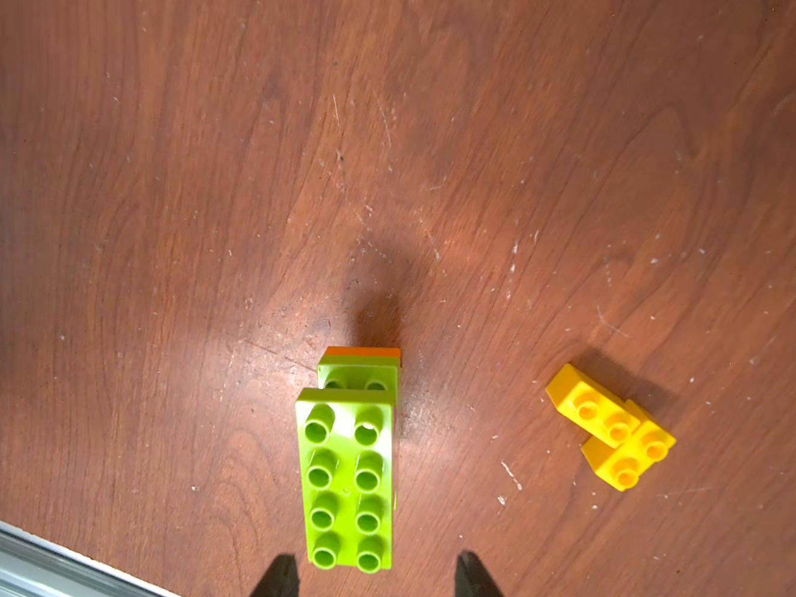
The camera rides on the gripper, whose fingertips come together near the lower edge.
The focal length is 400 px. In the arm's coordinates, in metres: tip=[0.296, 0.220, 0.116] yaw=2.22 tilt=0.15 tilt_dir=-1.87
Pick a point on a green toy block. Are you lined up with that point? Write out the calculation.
Green toy block: pixel (349, 481)
Spot straight below the gripper: (393, 463)
Error right in the image: about -0.015 m
Error up in the image: about -0.007 m
Image right, in the arm's axes = (cos(yaw), sin(yaw)) = (cos(2.22), sin(2.22)) = (-0.605, 0.797)
Image up, in the arm's axes = (-sin(yaw), cos(yaw)) = (-0.797, -0.605)
Move = error right * image right + error up * image up = -0.015 * (-0.605, 0.797) + (-0.007) * (-0.797, -0.605) = (0.015, -0.008) m
Target = tip + move = (0.296, 0.220) + (0.015, -0.008) = (0.311, 0.212) m
Length of the move = sqrt(0.015^2 + (-0.008)^2) = 0.017 m
Lined up (within 0.02 m)? 0.017 < 0.02, so yes
